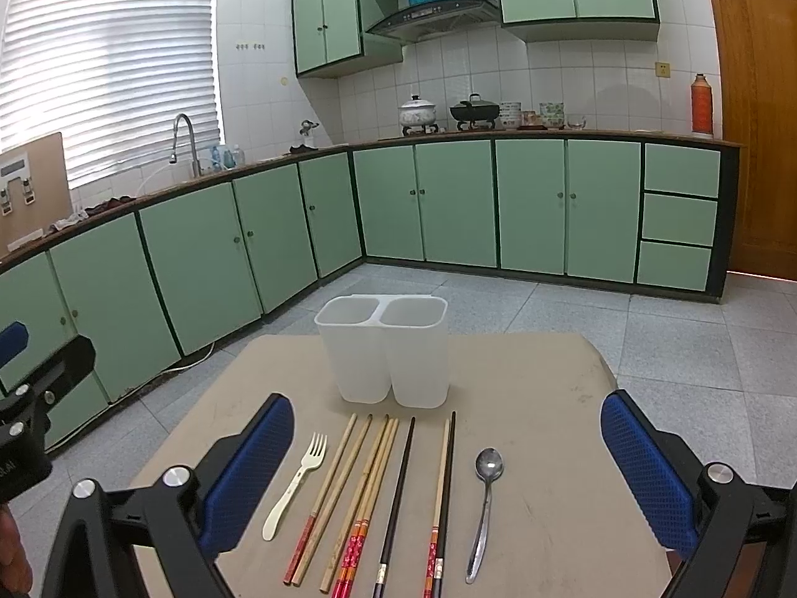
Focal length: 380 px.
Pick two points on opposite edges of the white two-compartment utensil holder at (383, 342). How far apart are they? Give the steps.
Actual size ≈ 13.5 cm
Opposite edges: (381, 294), (381, 399)
Size in pixels = 399 − 294 = 105 px
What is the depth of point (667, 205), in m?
1.53
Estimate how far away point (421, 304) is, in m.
0.47
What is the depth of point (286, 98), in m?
2.31
